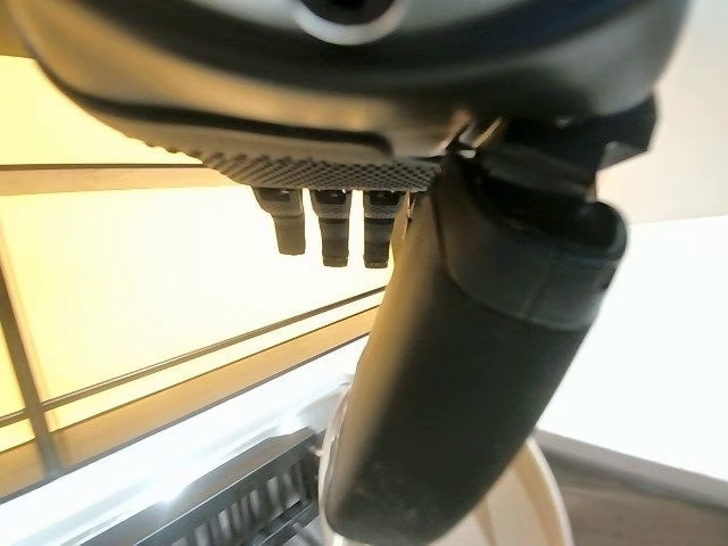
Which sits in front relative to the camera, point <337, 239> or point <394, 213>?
Point <394, 213> is nearer.
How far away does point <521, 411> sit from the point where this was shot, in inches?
Depth: 2.3 inches.
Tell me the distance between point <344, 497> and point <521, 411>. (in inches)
About 1.9 inches.
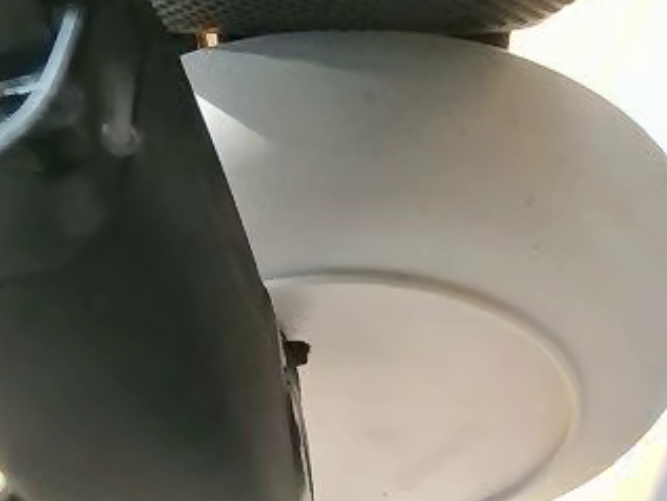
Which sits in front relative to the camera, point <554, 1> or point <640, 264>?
Point <554, 1> is nearer.
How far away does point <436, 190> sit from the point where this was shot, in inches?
Depth: 3.9 inches.
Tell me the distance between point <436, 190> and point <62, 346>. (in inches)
About 2.4 inches.
